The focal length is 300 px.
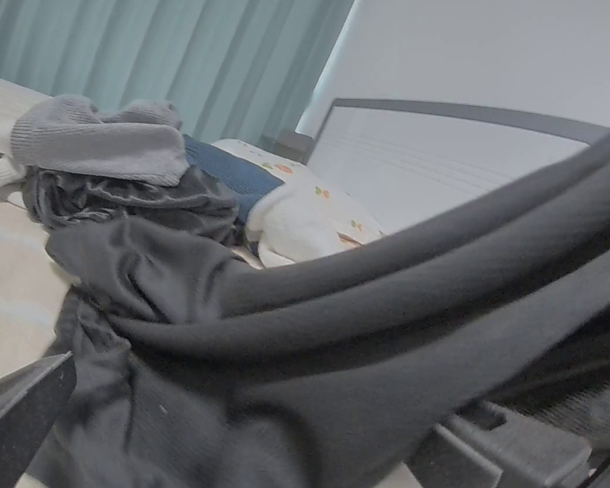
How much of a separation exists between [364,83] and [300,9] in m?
0.644

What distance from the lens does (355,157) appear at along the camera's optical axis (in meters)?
1.059

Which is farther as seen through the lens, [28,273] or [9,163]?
[9,163]

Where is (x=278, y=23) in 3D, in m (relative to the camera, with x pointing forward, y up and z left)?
(1.334, 1.121, 0.074)

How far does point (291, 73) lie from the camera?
1.494m

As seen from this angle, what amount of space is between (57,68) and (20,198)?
4.649 ft

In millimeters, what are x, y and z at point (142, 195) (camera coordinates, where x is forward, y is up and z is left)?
(237, 41, 141)

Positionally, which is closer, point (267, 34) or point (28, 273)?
point (28, 273)

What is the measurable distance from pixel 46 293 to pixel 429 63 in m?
1.108

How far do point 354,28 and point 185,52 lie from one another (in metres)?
0.864

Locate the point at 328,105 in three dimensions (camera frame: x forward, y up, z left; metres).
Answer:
(1.373, 0.643, -0.136)

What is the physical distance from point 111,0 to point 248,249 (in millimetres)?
1480

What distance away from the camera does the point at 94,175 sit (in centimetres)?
21.2

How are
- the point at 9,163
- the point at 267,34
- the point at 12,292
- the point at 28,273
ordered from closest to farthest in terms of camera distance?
the point at 12,292 → the point at 28,273 → the point at 9,163 → the point at 267,34

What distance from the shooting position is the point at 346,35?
4.643 ft

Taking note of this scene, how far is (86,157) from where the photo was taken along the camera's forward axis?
201 millimetres

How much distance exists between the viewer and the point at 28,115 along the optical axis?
6.47 inches

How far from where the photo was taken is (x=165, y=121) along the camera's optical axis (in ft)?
0.919

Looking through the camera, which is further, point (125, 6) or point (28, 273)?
point (125, 6)

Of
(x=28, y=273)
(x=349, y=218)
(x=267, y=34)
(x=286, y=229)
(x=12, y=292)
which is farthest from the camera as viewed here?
(x=267, y=34)

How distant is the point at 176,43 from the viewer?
116.7 centimetres

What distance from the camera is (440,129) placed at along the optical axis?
776 millimetres

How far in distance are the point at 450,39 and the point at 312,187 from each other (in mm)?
658
